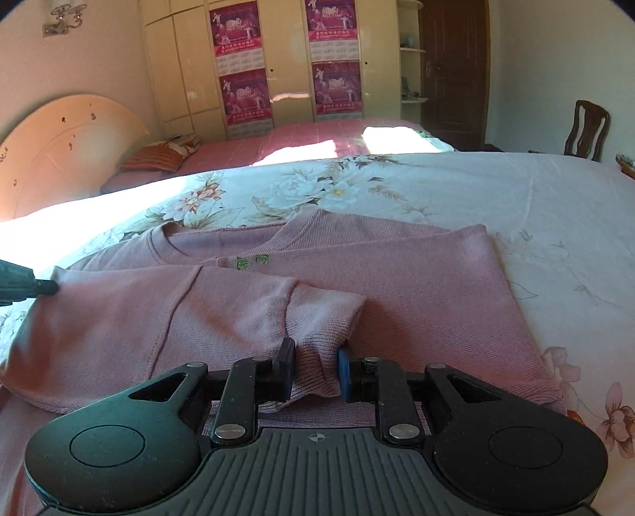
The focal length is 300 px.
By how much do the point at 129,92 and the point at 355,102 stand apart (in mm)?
1795

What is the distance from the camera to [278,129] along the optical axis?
69.18 inches

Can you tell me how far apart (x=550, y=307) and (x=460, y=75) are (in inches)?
126.36

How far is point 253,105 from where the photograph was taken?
2098 millimetres

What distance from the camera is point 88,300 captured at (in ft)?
0.805

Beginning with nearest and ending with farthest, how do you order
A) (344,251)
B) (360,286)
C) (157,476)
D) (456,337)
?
1. (157,476)
2. (456,337)
3. (360,286)
4. (344,251)

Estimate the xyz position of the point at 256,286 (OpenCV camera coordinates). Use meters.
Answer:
(-0.047, 0.009, 0.226)

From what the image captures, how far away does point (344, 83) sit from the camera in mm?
2029

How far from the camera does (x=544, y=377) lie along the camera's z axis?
0.133 m

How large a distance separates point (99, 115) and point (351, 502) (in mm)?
2043

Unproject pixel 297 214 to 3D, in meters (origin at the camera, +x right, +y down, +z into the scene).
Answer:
(-0.021, -0.062, 0.303)

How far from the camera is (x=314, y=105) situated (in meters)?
2.138

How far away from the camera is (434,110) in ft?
8.292

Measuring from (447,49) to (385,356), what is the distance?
3245 mm

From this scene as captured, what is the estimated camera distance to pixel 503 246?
9.95 inches

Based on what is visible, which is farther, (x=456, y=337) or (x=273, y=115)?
(x=273, y=115)

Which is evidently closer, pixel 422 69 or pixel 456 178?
pixel 456 178

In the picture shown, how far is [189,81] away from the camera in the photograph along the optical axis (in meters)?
1.879

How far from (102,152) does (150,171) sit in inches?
14.74

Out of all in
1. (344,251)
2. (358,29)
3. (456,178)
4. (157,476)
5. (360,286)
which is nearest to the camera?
(157,476)

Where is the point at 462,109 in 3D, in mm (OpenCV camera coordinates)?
(1530, -1752, 2520)

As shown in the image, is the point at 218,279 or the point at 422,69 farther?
the point at 422,69

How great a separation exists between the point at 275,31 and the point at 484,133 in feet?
8.002
